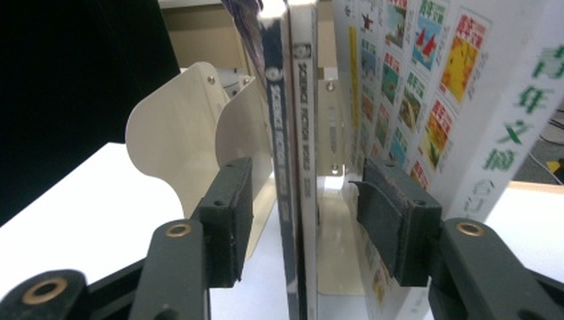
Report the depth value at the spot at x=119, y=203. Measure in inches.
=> 16.5 inches.
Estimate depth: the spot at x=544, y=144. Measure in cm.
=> 134.6 centimeters.
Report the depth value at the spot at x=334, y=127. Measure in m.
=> 0.326 meters.
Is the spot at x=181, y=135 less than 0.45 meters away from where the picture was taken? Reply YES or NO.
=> YES.
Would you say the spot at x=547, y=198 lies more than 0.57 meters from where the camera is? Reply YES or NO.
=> NO.
